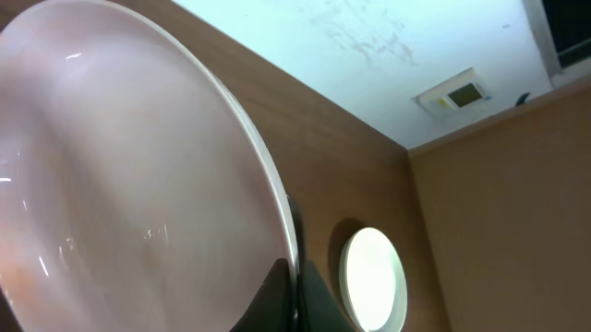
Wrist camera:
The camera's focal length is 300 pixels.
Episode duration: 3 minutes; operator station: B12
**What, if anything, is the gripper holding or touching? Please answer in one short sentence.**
The gripper appears to be holding the rim of a large, round, white dish.

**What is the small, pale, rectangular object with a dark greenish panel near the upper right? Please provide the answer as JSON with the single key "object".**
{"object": "a control device with a display, resembling a thermostat"}

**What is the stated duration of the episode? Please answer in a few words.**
3 minutes

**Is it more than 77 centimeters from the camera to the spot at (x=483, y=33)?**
Nope

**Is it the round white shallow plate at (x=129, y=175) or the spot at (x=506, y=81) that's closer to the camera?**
The round white shallow plate at (x=129, y=175)

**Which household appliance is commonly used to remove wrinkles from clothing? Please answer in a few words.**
An iron

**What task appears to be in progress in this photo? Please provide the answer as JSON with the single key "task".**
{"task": "handling a round white dish above a brown surface"}

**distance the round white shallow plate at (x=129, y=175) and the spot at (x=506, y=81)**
Around 75.6 centimeters

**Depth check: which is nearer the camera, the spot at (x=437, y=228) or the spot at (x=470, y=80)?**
The spot at (x=470, y=80)

